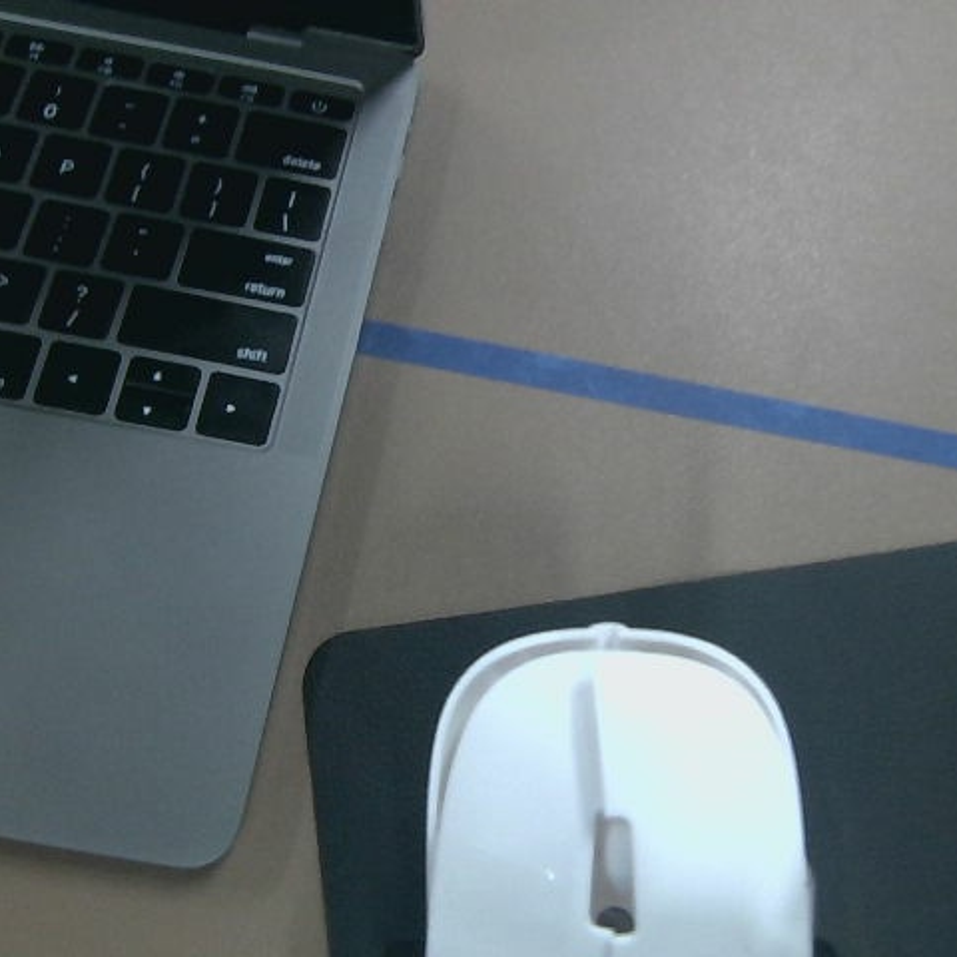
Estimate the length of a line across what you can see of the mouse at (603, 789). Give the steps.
Real size ≈ 7.4 cm
Opposite edges: (427, 789), (798, 789)
Apparent size = 798 − 427 = 371 px
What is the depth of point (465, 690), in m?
0.188
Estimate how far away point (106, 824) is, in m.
0.197
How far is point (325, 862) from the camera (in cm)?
20.5
